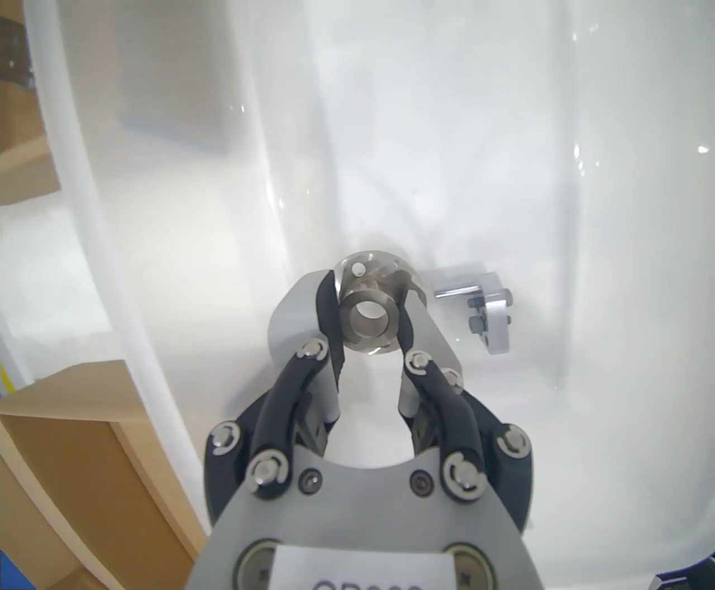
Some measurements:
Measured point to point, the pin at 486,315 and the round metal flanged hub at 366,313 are 2.4 inches apart.
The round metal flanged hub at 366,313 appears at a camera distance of 5.6 inches.
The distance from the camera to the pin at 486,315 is 5.3 inches.
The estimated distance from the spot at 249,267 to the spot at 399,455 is 6.4 inches.
